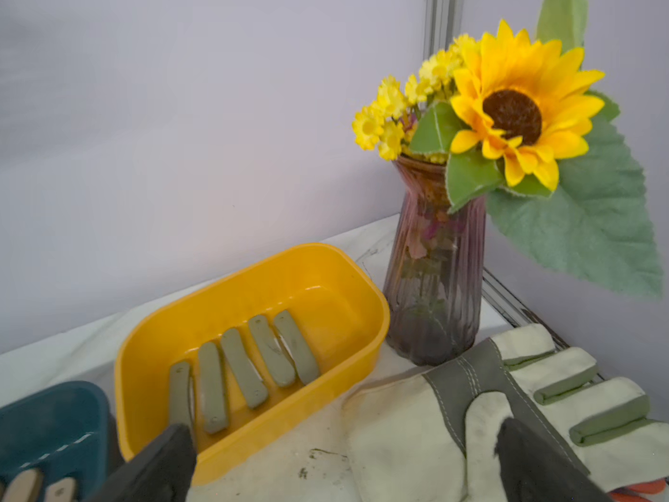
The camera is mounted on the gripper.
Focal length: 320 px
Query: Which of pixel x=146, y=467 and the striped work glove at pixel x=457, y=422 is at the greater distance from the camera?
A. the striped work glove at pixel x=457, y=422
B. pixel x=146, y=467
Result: A
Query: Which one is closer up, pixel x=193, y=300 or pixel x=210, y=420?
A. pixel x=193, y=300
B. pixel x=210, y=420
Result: B
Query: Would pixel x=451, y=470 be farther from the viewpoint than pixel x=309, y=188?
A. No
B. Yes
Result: A
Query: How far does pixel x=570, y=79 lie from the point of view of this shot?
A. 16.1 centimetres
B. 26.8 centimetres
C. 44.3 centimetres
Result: A
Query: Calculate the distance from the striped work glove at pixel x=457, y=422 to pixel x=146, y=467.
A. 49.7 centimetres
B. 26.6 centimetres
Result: B
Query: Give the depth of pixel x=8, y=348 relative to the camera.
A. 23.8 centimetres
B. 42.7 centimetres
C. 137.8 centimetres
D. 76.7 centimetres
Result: B
